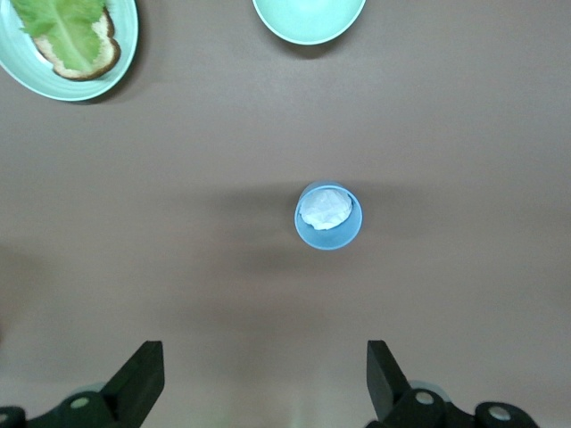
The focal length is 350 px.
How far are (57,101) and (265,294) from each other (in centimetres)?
40.5

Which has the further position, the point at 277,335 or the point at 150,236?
the point at 277,335

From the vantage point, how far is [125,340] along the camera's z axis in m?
0.576

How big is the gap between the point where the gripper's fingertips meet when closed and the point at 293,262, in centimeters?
36.5

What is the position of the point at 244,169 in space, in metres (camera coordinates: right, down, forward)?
(-0.063, -0.068, 0.492)

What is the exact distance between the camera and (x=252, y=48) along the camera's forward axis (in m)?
0.448

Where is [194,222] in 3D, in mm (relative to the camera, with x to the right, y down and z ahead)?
(-140, 7, 515)

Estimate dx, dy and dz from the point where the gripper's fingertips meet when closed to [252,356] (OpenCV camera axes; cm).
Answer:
(-4.9, 17.0, 41.3)

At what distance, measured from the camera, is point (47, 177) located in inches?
19.76

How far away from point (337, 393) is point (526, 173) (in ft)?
1.503

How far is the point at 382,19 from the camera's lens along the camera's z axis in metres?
0.434

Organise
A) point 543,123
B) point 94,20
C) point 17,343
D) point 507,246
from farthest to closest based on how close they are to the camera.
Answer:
point 17,343 > point 507,246 > point 543,123 > point 94,20

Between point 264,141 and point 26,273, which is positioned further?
point 26,273

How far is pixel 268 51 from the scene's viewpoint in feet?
1.471

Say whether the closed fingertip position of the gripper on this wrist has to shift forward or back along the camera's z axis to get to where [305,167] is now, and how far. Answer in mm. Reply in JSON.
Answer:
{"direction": "forward", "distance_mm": 325}

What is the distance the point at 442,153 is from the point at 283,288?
0.306 m

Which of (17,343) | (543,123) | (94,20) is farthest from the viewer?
(17,343)

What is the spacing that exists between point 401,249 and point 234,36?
37.8cm

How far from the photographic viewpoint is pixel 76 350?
0.584 meters

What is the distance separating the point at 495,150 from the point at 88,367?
73.5 cm

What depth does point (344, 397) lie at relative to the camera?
1.957ft

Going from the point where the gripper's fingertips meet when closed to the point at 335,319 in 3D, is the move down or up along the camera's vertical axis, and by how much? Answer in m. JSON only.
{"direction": "down", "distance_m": 0.101}

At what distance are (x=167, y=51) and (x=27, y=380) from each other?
1.990 ft

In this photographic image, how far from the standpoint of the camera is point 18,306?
56.3 centimetres

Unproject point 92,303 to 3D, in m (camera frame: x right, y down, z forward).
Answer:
(-0.319, 0.139, 0.558)

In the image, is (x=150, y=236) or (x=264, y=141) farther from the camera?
(x=150, y=236)

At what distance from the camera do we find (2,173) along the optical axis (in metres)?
0.502
